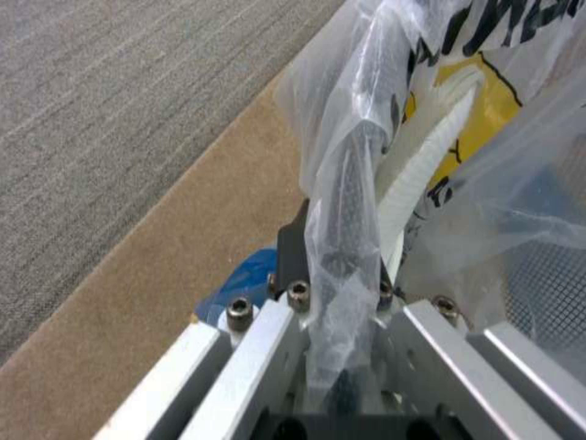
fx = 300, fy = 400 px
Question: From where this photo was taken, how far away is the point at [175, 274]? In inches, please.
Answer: About 18 inches from the camera.

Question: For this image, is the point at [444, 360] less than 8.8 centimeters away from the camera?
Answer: Yes

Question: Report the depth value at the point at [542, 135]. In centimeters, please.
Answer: It's 16 centimeters away.

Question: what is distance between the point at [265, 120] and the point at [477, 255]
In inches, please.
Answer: I get 18 inches.

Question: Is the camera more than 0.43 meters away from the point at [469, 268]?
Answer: No

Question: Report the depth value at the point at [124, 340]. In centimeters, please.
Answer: It's roughly 40 centimeters from the lens.

